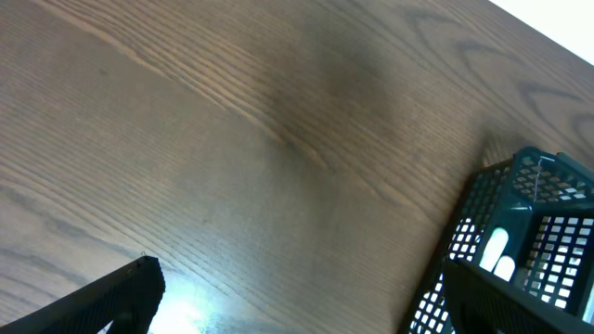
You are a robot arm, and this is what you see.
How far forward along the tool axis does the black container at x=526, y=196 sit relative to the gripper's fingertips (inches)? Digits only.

10.3

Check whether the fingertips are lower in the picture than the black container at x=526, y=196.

yes

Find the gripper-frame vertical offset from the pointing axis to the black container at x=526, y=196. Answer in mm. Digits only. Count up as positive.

-131

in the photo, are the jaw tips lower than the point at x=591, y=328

no

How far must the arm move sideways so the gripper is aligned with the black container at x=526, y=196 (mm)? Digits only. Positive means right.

294

